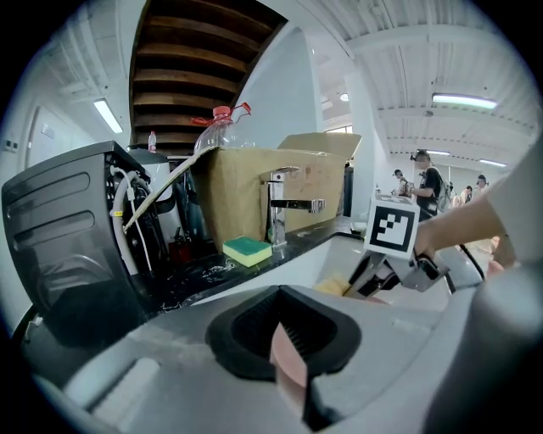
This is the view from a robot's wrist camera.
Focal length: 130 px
depth reading for pixel (331, 165)	43.7cm
distance camera to pixel (294, 164)	33.6cm
depth reading for pixel (341, 264)	34.3cm
